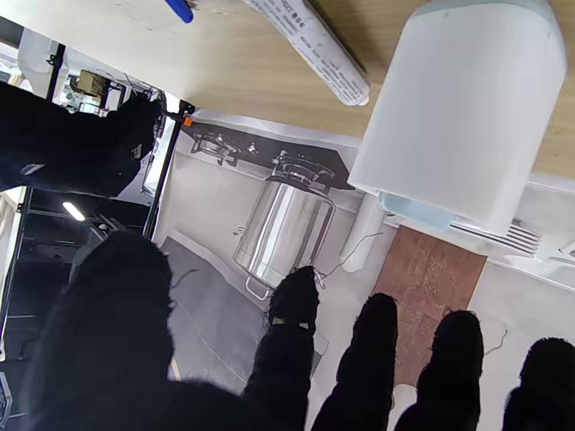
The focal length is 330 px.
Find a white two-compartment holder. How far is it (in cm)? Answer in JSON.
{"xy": [464, 113], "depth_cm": 16.0}
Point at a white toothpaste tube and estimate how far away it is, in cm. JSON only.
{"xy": [314, 41], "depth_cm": 23.7}
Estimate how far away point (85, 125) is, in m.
0.307
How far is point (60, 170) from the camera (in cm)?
28.7
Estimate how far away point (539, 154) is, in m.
0.375
